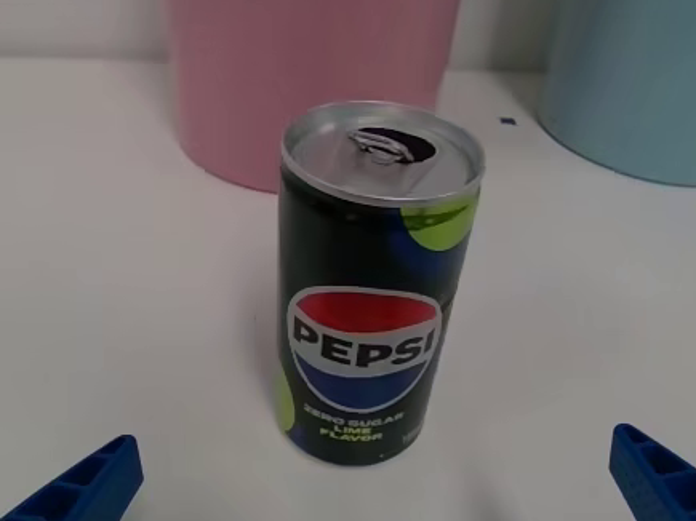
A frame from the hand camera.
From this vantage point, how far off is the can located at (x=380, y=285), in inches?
6.0 in.
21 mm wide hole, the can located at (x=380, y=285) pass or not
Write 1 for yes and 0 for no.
0
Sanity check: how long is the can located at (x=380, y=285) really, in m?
0.110 m.
